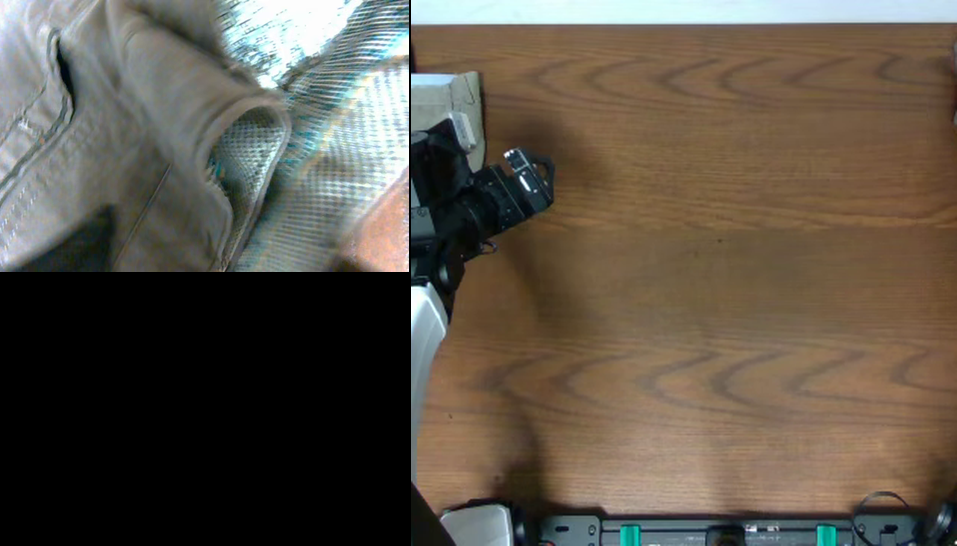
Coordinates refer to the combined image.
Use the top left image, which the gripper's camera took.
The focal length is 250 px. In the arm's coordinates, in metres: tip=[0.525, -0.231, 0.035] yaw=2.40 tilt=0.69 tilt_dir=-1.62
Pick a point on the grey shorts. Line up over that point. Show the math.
Grey shorts: pixel (106, 136)
Where the gripper would land: (200, 221)
Offset right in the image ~ -0.047 m
Offset up in the image ~ 0.035 m
Image right, in the arm's axes = (cos(yaw), sin(yaw)) = (cos(2.40), sin(2.40)) = (-0.737, 0.675)
Image up, in the arm's axes = (-sin(yaw), cos(yaw)) = (-0.675, -0.737)
Move = offset right * image right + offset up * image up = -0.047 * (-0.737, 0.675) + 0.035 * (-0.675, -0.737) = (0.011, -0.058) m
New position = tip + move = (0.525, -0.231) + (0.011, -0.058) = (0.536, -0.289) m
Distance to move = sqrt(0.011**2 + (-0.058)**2) = 0.059 m
Lined up before moving (within 0.02 m)? 0.059 >= 0.02, so no
